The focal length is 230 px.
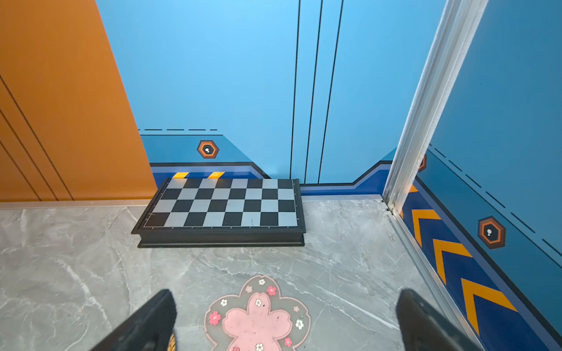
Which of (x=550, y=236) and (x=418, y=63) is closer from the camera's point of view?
(x=550, y=236)

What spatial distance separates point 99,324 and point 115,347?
37.2 centimetres

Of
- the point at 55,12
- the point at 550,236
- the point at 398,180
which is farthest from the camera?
the point at 398,180

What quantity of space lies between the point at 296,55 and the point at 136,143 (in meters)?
0.376

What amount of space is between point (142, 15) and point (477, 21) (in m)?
0.539

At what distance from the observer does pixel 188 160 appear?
0.522 meters

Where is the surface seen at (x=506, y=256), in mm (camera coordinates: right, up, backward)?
(325, -108, -320)

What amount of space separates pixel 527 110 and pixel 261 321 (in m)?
0.453

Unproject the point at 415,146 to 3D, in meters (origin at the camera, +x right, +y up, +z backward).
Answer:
(0.291, 0.060, -0.483)

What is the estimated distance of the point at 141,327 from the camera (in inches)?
3.03

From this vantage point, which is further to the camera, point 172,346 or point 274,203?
point 274,203

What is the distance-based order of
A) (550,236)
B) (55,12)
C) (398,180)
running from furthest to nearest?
(398,180) → (55,12) → (550,236)

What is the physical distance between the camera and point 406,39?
405mm

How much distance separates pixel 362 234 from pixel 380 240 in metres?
0.037

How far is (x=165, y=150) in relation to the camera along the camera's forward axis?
0.505 meters

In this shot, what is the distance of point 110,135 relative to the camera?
1.579 ft

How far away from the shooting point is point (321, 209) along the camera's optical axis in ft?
1.723

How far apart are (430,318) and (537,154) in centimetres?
35.2

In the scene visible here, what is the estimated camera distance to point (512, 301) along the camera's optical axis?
0.314m

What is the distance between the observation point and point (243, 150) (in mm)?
515

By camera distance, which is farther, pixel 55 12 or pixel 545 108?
pixel 55 12

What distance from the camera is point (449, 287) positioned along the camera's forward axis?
42.7 cm

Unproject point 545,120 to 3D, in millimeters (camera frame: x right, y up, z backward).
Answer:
(326, 63, -270)
